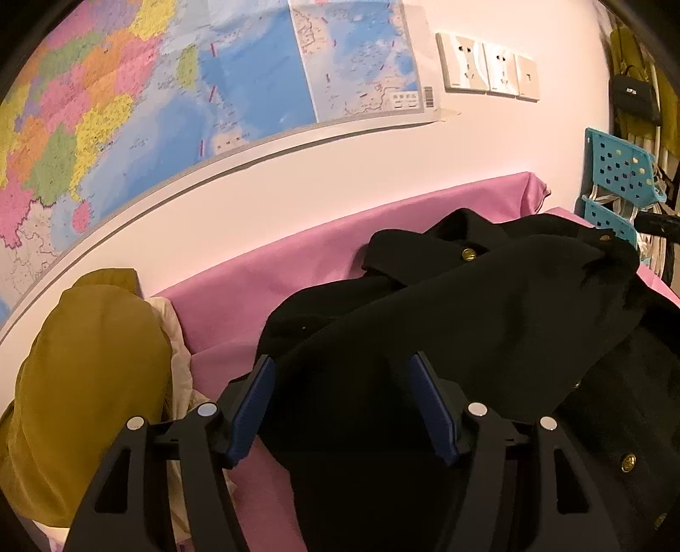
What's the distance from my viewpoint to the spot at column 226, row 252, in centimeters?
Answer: Around 26.7cm.
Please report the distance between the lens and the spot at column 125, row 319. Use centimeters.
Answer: Around 15.9cm.
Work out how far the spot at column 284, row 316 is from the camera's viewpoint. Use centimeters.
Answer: Around 21.5cm.
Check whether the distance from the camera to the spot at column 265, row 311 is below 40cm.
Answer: Yep.
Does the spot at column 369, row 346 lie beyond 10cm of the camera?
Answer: Yep.
